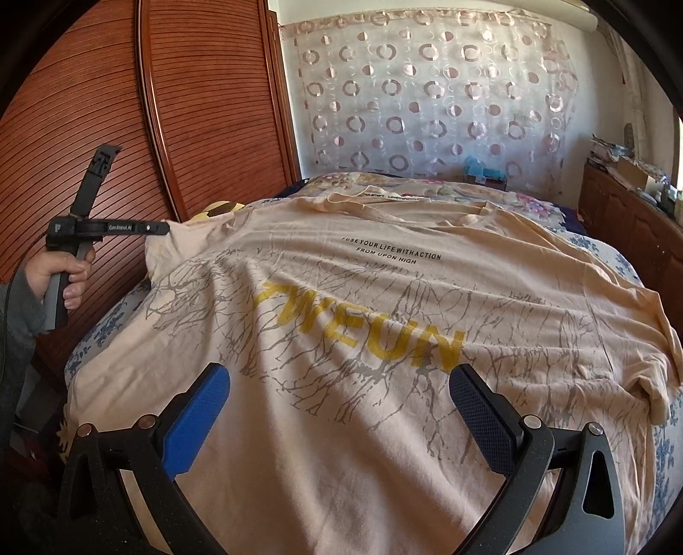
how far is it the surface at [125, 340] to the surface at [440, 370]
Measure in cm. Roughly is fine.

The distance is about 29cm.

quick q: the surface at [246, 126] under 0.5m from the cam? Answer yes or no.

no

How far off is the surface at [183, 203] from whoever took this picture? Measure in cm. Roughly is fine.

Its depth is about 77cm.

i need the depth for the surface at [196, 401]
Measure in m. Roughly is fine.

About 0.08m from the camera.

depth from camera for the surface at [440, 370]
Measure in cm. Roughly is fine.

Roughly 17cm.

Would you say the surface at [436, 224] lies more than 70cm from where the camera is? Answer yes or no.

no

